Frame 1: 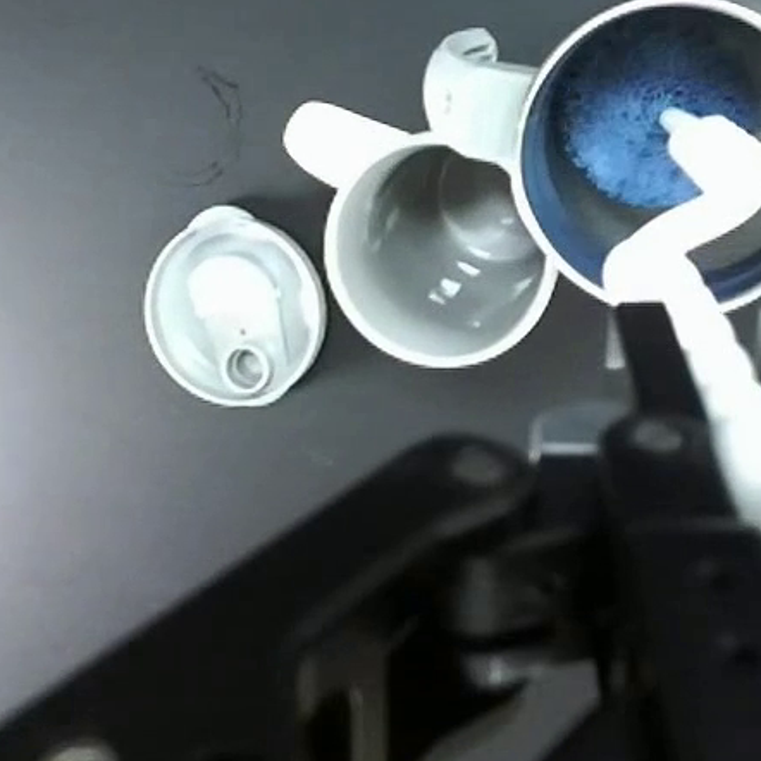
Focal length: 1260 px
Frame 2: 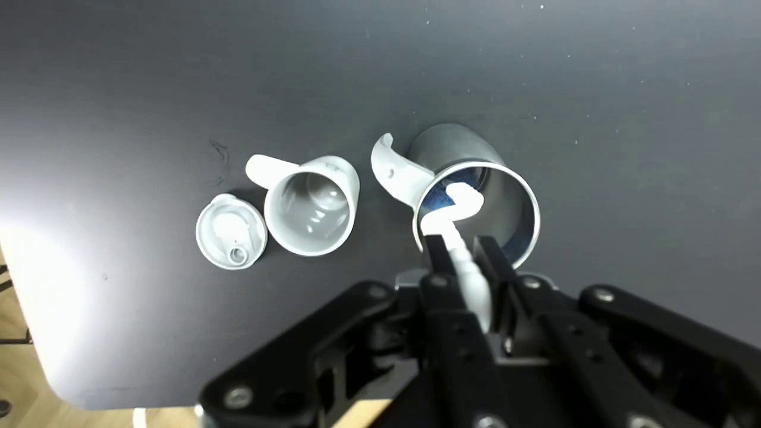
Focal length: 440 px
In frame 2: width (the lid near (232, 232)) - 9 cm.
